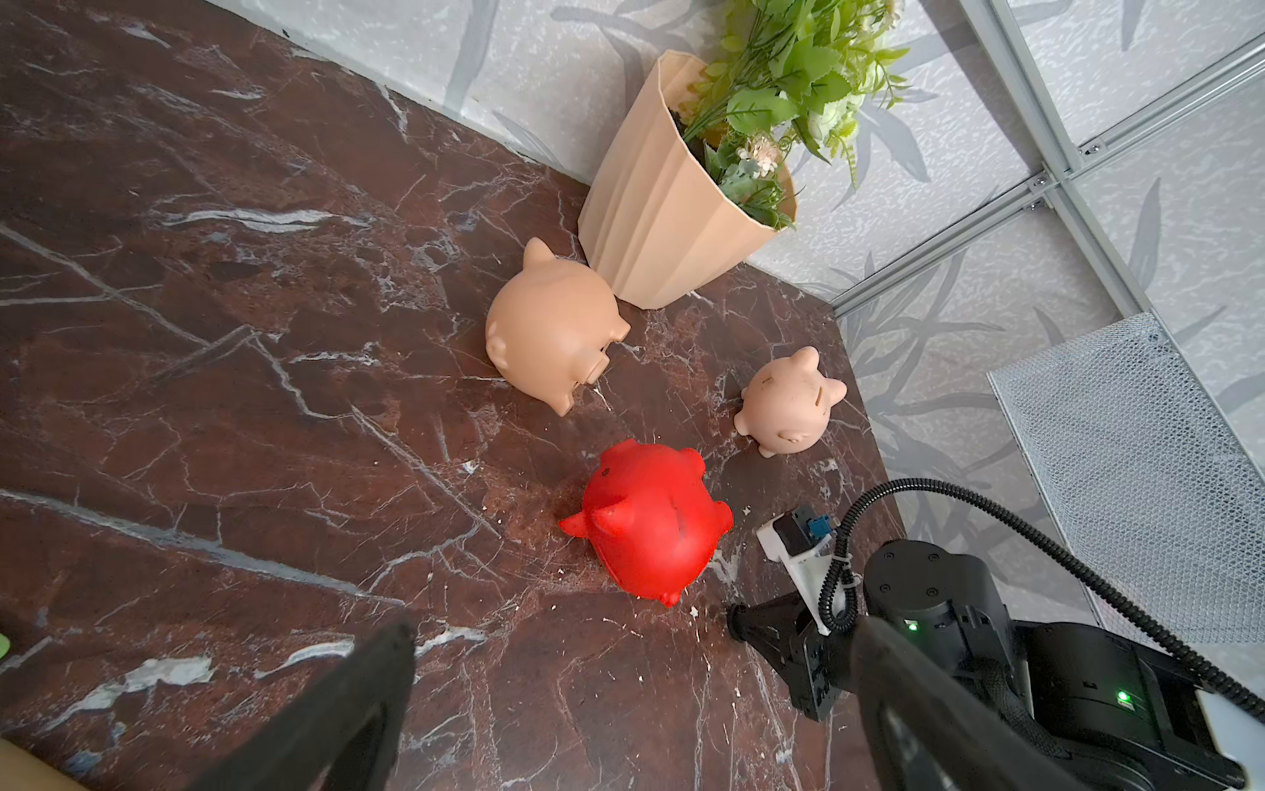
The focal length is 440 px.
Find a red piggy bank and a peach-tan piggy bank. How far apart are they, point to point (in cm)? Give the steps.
Red piggy bank: pixel (652, 520), depth ~ 32.1 cm
Peach-tan piggy bank: pixel (555, 322), depth ~ 33.8 cm
Offset in the image plane ~ 15.5 cm
Depth offset = 33.8 - 32.1 = 1.7 cm
Straight-line distance = sqrt(offset in the image plane**2 + depth offset**2) = sqrt(15.5**2 + 1.7**2) = 15.6 cm
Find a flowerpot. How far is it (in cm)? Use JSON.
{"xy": [665, 234], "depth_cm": 43.0}
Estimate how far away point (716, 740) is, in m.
0.394
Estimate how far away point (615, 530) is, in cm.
31.9
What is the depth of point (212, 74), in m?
0.345
